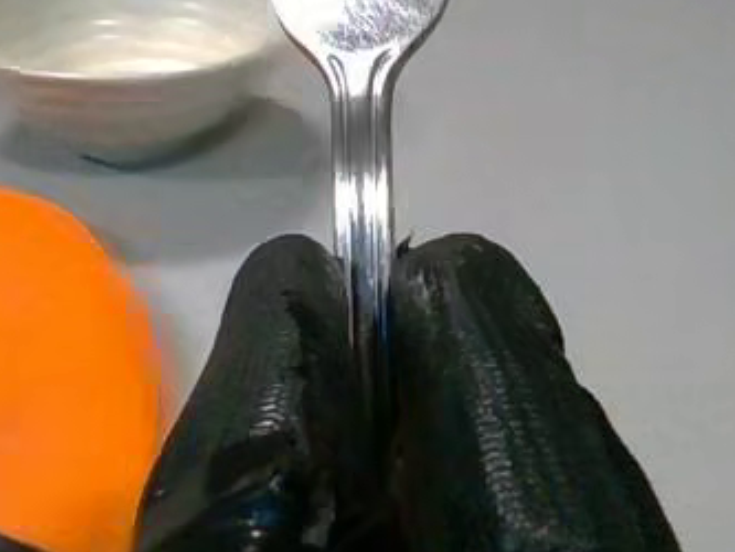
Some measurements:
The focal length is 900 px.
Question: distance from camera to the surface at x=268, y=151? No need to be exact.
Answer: 42 cm

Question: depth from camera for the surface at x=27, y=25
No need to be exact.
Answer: 43 cm

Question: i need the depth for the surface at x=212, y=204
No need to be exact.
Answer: 38 cm

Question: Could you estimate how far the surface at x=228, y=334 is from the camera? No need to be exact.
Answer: 8 cm

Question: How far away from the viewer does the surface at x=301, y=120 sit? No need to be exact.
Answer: 45 cm

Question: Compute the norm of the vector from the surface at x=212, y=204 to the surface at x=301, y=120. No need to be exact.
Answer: 9 cm

